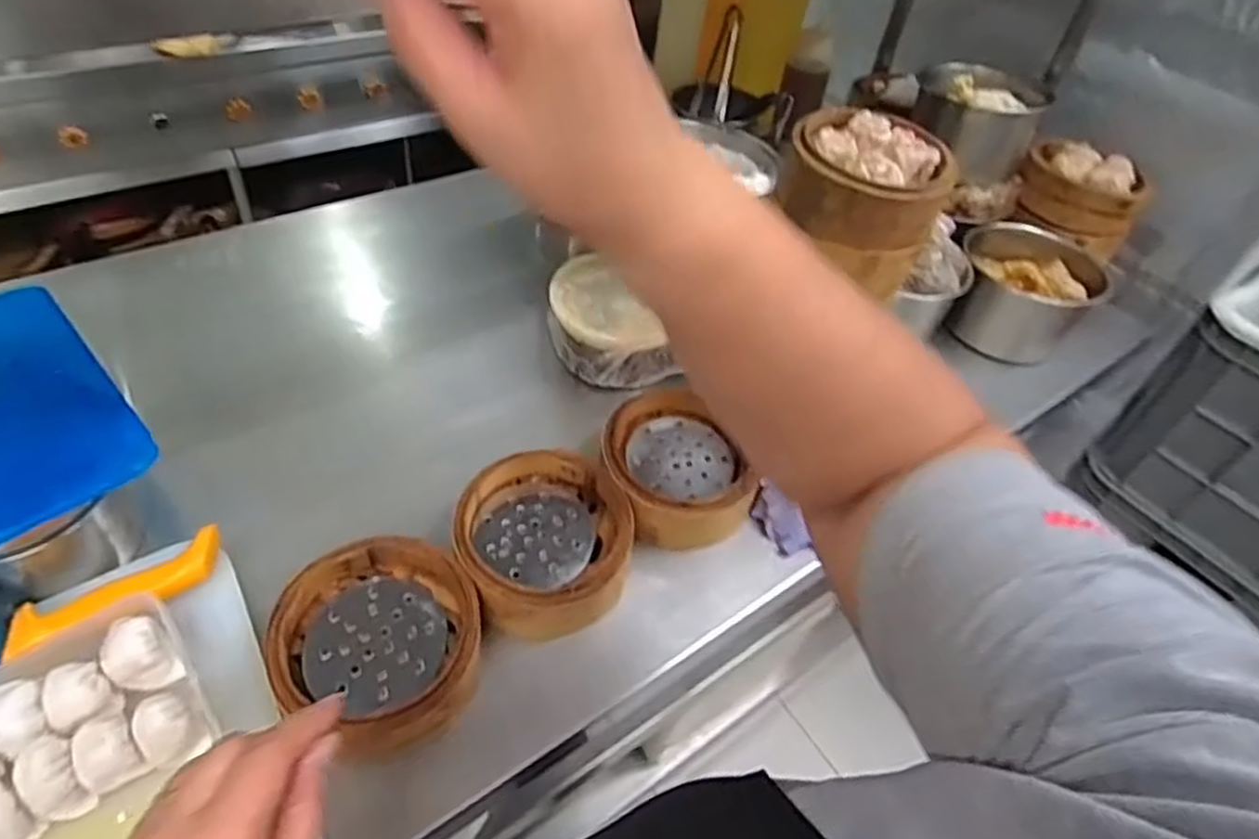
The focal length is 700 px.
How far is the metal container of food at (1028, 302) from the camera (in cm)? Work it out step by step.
Endpoints: (960, 299), (1106, 299)
True size ≈ 18.2 cm
Size in the image = 1106 - 960 = 146 px
Depth = focal length × true size / size in the image = 700 × 18.2 / 146 = 87.3 cm
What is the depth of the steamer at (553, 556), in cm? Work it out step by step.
Endpoints: (542, 449), (542, 640)
True size ≈ 15.8 cm
Size in the image = 640 - 449 = 191 px
Depth = focal length × true size / size in the image = 700 × 15.8 / 191 = 57.9 cm
